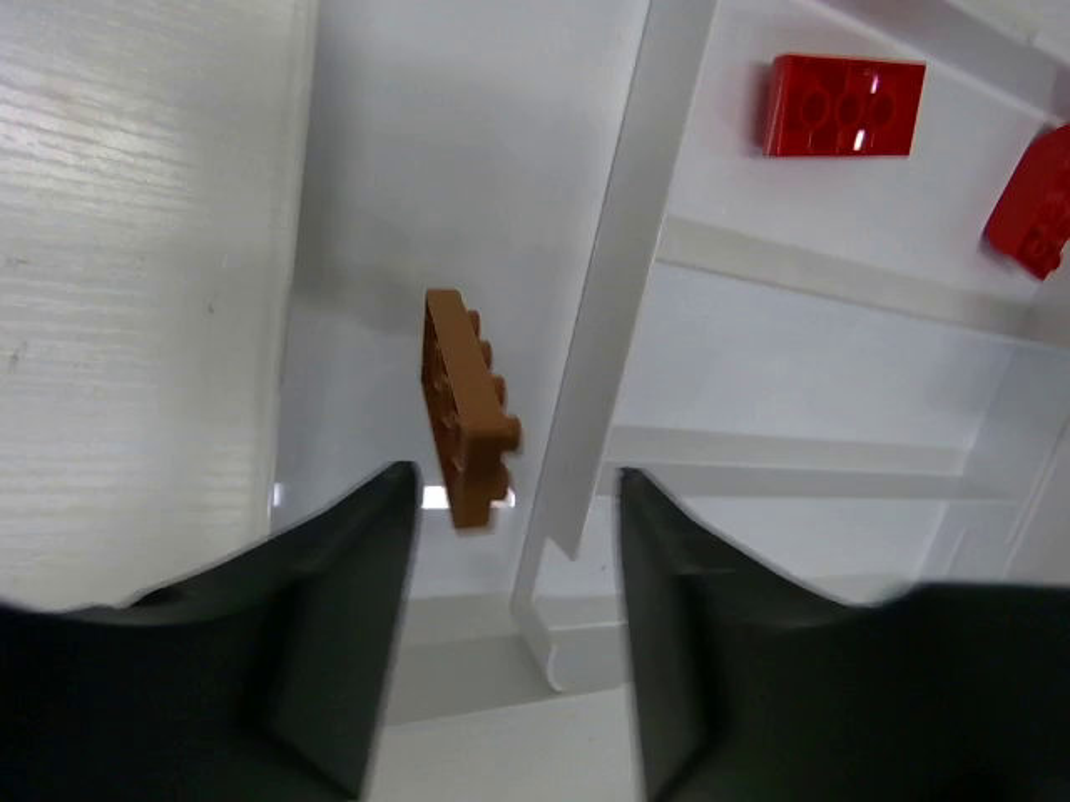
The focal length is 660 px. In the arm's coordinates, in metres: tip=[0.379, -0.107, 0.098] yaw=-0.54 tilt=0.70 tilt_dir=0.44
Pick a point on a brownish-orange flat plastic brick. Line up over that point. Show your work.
Brownish-orange flat plastic brick: pixel (465, 406)
Spot straight below the gripper: (508, 480)
Gap right in the image ~ -0.008 m
Gap up in the image ~ 0.016 m
Image right, in the arm's axes = (cos(yaw), sin(yaw)) = (cos(-0.54), sin(-0.54)) = (0.858, -0.514)
Image up, in the arm's axes = (-sin(yaw), cos(yaw)) = (0.514, 0.858)
Move = gap right * image right + gap up * image up = -0.008 * (0.858, -0.514) + 0.016 * (0.514, 0.858) = (0.001, 0.018) m
New position = tip + move = (0.379, -0.107) + (0.001, 0.018) = (0.380, -0.089) m
Length of the move = sqrt(0.001**2 + 0.018**2) = 0.018 m
Lined up to begin with (within 0.02 m)? 0.018 < 0.02, so yes
